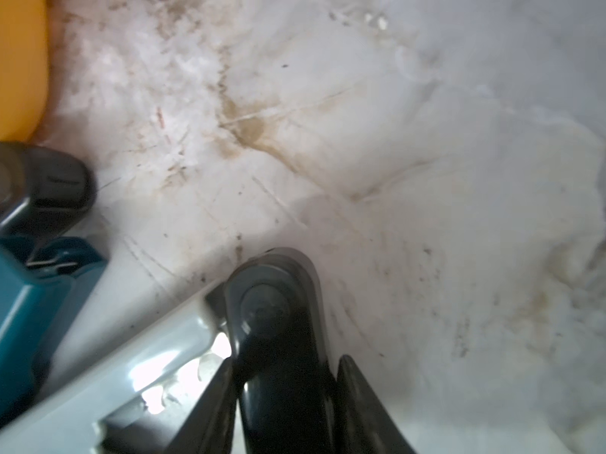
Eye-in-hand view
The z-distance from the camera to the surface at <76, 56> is 0.115m.
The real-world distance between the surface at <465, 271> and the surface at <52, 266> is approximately 0.167m.
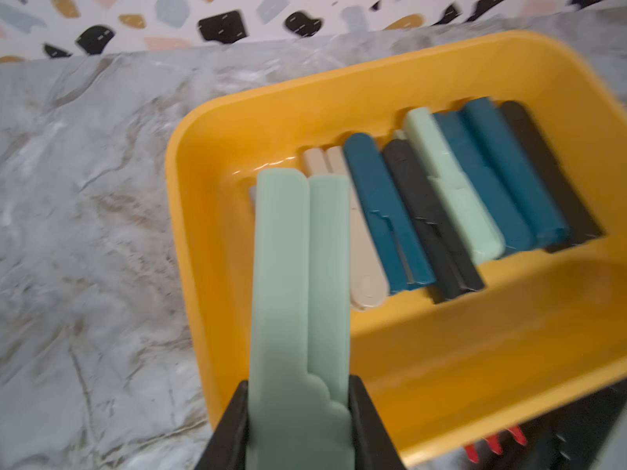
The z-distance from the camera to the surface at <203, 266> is 0.176m.
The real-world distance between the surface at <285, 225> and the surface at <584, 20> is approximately 0.539m.
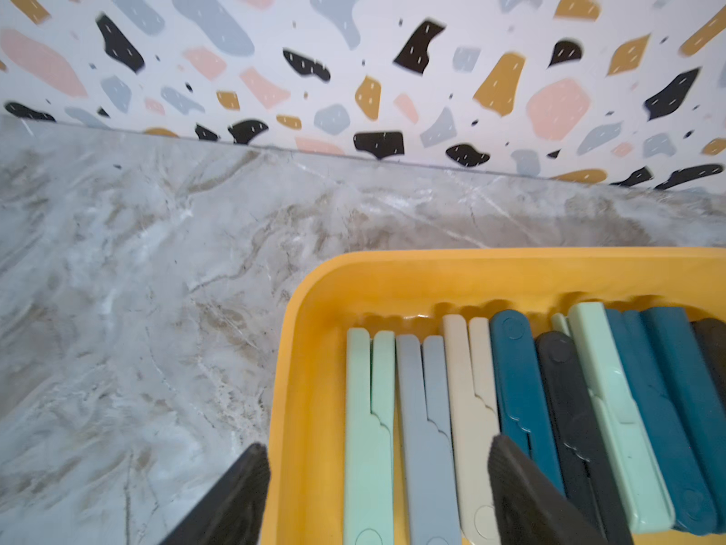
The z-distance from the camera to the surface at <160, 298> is 0.273m.
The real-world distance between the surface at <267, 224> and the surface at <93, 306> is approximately 0.160m.
